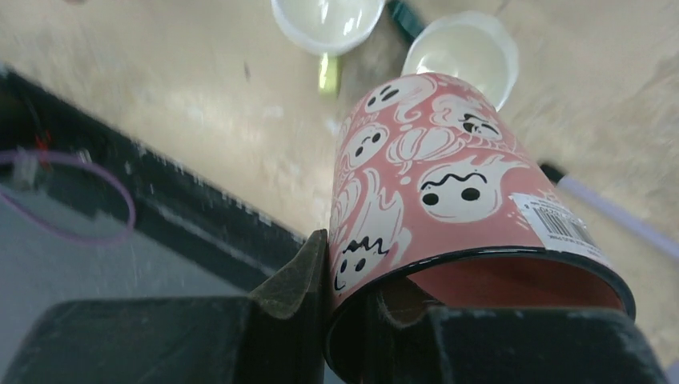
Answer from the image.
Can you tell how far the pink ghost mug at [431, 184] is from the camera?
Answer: 0.095 meters from the camera.
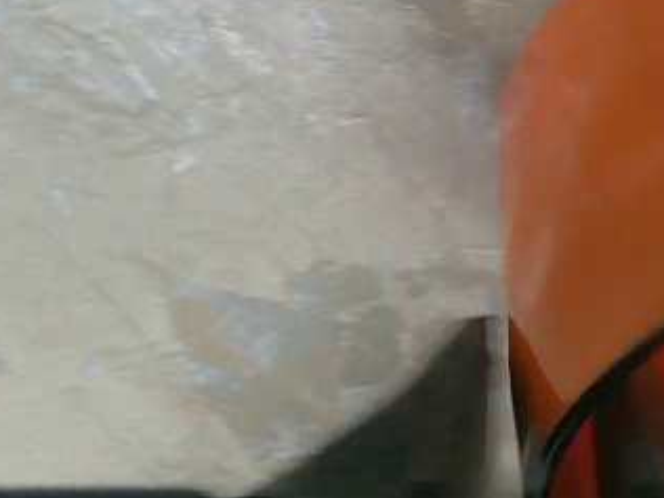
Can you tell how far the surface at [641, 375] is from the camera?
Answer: 0.106 meters from the camera.
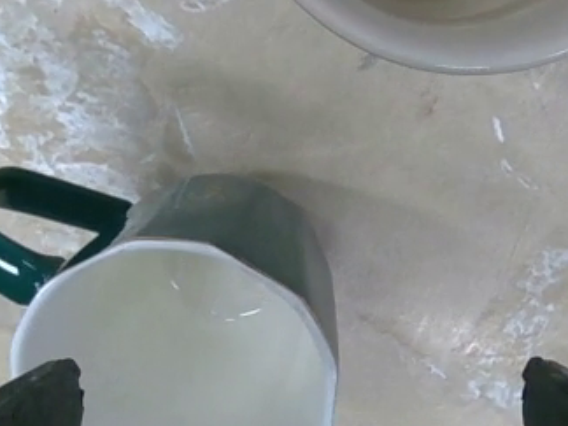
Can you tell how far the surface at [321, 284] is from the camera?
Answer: 0.233 meters from the camera.
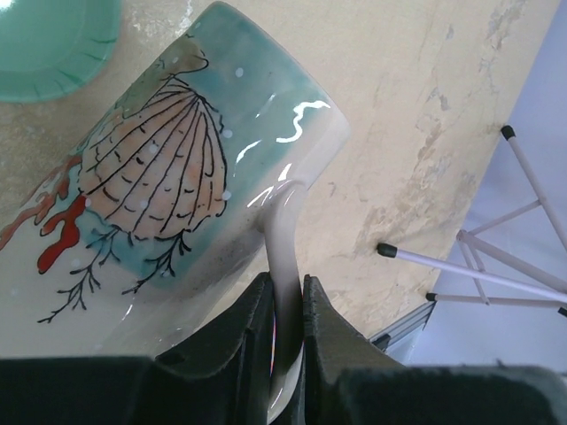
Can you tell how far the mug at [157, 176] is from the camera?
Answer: 0.126 meters from the camera.
